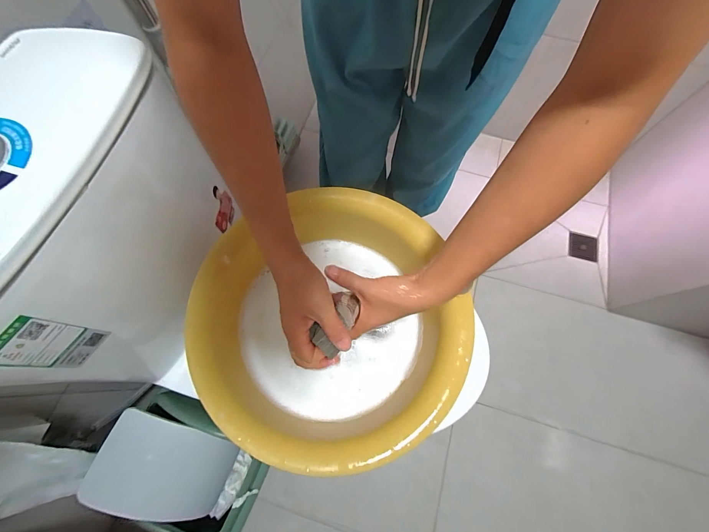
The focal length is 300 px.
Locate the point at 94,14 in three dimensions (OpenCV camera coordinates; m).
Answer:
(-0.358, -0.348, 0.411)

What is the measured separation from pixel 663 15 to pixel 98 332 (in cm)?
54.5

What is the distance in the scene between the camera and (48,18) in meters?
0.368

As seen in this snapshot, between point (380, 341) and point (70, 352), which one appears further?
point (380, 341)

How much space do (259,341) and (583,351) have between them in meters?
1.031

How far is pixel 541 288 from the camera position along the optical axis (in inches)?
43.07

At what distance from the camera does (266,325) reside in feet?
1.578

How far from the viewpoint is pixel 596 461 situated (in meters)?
0.832

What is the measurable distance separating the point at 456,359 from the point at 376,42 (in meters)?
0.429

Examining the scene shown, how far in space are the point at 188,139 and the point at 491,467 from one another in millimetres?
1099

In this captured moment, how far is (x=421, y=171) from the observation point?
2.052 ft

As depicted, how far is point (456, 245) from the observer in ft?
1.000

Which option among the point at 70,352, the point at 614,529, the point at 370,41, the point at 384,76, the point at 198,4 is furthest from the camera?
the point at 614,529

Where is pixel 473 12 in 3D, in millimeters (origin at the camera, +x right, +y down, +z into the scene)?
(141, -301, 354)

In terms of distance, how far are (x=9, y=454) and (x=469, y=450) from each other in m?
0.949

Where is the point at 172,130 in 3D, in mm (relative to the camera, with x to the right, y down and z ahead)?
(-294, -219, 483)

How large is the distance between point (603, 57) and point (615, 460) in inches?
42.13

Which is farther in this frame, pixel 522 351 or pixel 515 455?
pixel 522 351

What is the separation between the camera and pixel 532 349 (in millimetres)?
1039

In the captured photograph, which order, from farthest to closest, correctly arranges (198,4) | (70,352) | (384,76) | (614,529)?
(614,529) > (384,76) > (70,352) > (198,4)

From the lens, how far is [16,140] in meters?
0.272

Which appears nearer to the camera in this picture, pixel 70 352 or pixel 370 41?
pixel 70 352

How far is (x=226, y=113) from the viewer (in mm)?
268
